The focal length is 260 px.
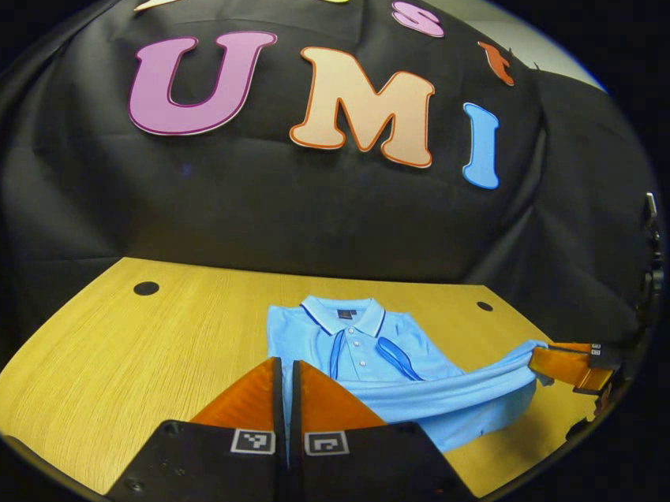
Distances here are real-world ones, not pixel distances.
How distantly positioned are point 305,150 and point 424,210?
31.6 centimetres

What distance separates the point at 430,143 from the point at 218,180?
1.586 ft

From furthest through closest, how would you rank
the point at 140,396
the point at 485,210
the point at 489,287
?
the point at 489,287 → the point at 485,210 → the point at 140,396

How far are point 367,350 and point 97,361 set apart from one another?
39.0cm

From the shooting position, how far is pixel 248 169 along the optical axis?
0.46 meters

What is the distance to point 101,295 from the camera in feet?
1.02

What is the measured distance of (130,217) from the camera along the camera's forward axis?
42.2 centimetres

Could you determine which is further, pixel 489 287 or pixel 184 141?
pixel 489 287

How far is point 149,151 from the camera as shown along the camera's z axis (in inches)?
14.85

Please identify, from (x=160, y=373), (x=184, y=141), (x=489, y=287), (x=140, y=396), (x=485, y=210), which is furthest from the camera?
(x=489, y=287)

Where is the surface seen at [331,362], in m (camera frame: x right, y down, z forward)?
(0.000, 0.171, 0.314)

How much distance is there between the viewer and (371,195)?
1.765ft

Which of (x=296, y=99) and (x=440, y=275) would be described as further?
(x=440, y=275)

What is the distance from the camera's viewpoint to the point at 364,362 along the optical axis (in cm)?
32.3

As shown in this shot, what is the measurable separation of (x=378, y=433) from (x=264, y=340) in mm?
311

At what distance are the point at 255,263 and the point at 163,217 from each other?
9.42 inches

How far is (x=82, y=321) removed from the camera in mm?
233

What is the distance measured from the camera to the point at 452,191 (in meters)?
0.58

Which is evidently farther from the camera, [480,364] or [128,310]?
[480,364]

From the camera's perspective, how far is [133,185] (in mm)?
395

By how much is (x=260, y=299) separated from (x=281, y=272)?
0.425ft

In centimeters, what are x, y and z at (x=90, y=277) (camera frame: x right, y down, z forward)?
(-60.7, 7.0, 40.7)

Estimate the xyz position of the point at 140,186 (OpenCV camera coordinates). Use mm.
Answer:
(-402, -165, 402)
